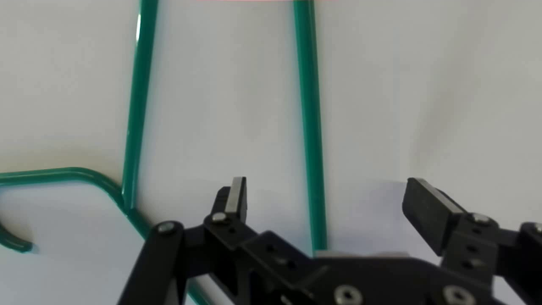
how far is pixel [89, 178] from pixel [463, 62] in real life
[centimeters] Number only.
21.6
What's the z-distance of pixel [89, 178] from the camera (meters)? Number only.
0.191
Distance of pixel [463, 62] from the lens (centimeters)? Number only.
14.9
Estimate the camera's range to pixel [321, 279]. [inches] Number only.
3.1
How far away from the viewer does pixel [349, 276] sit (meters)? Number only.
0.082
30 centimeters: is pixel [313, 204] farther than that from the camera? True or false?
False
